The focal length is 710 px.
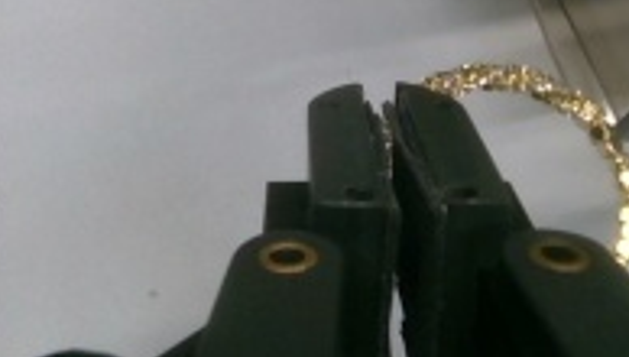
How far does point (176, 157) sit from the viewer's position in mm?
169

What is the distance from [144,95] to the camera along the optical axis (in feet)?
0.573

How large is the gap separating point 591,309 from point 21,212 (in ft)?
0.438

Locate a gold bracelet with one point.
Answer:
[572, 124]

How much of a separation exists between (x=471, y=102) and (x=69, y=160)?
10.0 centimetres

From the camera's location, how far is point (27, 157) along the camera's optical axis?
16.7cm

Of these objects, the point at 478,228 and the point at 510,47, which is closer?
the point at 478,228

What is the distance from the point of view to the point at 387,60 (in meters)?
0.182

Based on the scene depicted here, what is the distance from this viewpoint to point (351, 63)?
0.182 m

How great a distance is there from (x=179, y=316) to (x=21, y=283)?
0.117 feet

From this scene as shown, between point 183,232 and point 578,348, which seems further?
point 183,232

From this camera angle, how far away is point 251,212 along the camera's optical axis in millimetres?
164

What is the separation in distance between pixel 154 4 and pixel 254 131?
0.047 metres

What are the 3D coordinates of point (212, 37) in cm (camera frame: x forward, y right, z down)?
(18.3, -2.7, -3.7)

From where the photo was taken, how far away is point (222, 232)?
0.533 ft

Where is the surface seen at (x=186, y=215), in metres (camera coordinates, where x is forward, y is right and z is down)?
(0.163, -0.030, 0.008)

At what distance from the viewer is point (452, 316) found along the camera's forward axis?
80 millimetres
